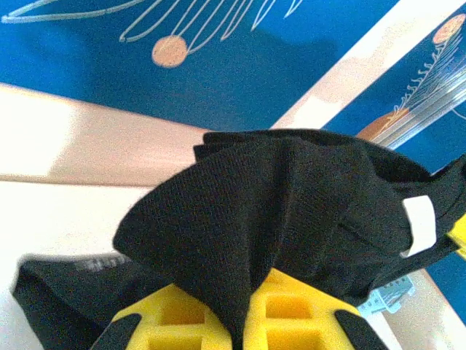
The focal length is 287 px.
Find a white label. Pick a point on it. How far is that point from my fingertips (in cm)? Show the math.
Where the fingertips would meet: at (238, 281), depth ≈ 9.4 cm
White label: at (420, 222), depth ≈ 13.3 cm
Forward = object depth - fingertip depth = 13.3 - 9.4 = 3.9 cm
Right of the fingertips ≈ 8.6 cm
Down from the fingertips ≈ -1.2 cm
Total distance = sqrt(forward^2 + right^2 + down^2) = sqrt(3.9^2 + 8.6^2 + (-1.2)^2) = 9.5 cm
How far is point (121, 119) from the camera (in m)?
0.329
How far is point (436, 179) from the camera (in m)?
0.158
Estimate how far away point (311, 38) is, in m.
0.344
